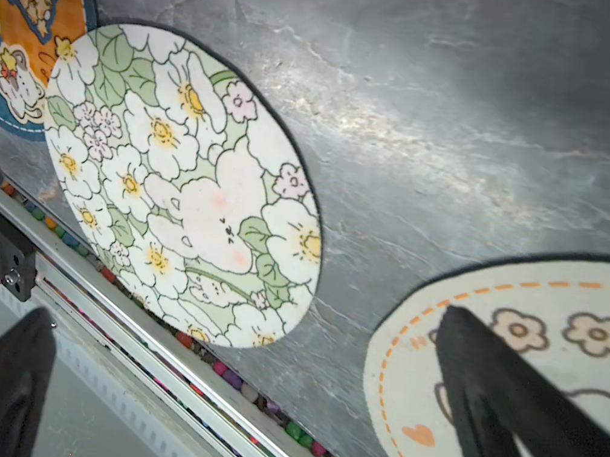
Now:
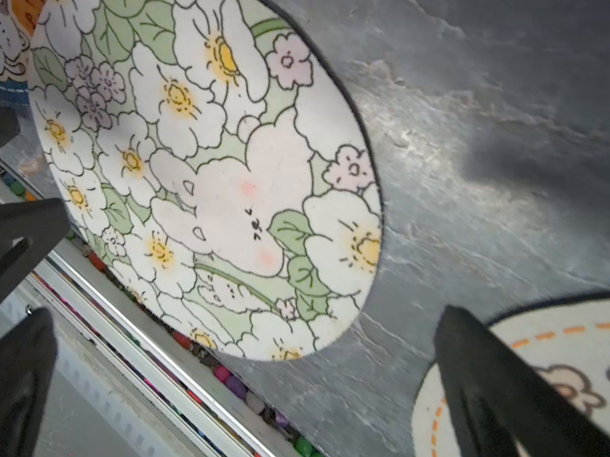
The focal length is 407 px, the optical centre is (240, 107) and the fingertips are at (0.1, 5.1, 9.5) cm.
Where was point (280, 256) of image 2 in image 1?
[250, 255]
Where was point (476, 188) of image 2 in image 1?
[379, 191]
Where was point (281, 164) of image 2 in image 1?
[242, 181]
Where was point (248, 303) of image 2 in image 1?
[230, 298]
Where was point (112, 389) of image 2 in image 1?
[126, 390]
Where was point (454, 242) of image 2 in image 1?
[372, 234]
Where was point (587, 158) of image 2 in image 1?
[447, 164]
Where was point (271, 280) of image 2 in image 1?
[244, 276]
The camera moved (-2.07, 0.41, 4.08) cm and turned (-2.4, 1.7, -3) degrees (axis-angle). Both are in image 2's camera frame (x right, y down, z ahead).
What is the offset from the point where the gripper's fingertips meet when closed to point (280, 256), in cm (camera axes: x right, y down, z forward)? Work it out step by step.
Match in image 1: (250, 255)
Lens distortion: small
With the camera's turn undone = (250, 255) rotated by (2.4, -1.7, 3) degrees = (231, 236)
Shift in x = 231 - 280 = -49 px
Pixels from centre = 231 - 240 = -9 px
Depth = (focal length · move right - pixels from centre · move ahead) / shift = (407 · (-2.07) - (-9) · 4.08) / (-49) = (-842.49 - (-36.72)) / (-49) = -805.77 / (-49) = 16.4 cm
Right of the camera ≈ 1.6 cm
Down from the camera ≈ 5.6 cm
Offset = (right, down, depth) - fingertips = (1.6, 5.6, 16.4) - (0.1, 5.1, 9.5) = (1.5, 0.5, 6.9) cm
Between the fingers? no
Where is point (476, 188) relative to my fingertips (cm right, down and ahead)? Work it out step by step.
Match in image 1: (379, 191)
Lens distortion: small
With the camera's turn undone = (379, 191) rotated by (2.4, -1.7, 3) degrees = (361, 179)
Shift in x = 361 - 476 = -115 px
Pixels from centre = 361 - 240 = 121 px
Depth = (focal length · move right - pixels from centre · move ahead) / shift = (407 · (-2.07) - 121 · 4.08) / (-115) = (-842.49 - 493.68) / (-115) = -1336.17 / (-115) = 11.6 cm
Right of the camera = (x - centre x) · depth / focal length = (476 - 240) · 11.6 / 407 = 6.7 cm
Down from the camera = (y - centre y) · depth / focal length = (188 - 107) · 11.6 / 407 = 2.3 cm
Offset = (right, down, depth) - fingertips = (6.7, 2.3, 11.6) - (0.1, 5.1, 9.5) = (6.6, -2.8, 2.1) cm
Between the fingers? no
